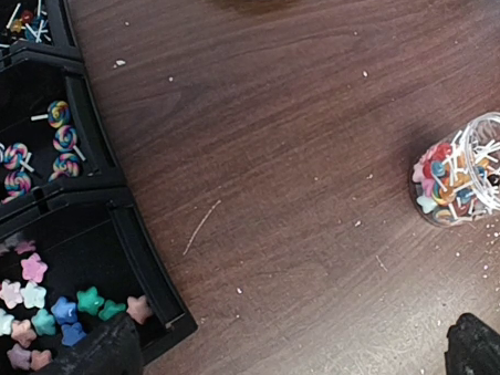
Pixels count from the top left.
Q1. By how much should the gripper move forward to bring its tips level with the tray at pixel <160, 281>? I need it in millimeters. A rough figure will do.
A1. 122

Q2. Does the end effector have to travel left to line up with the tray at pixel <160, 281>? (Y/N)
A2. Y

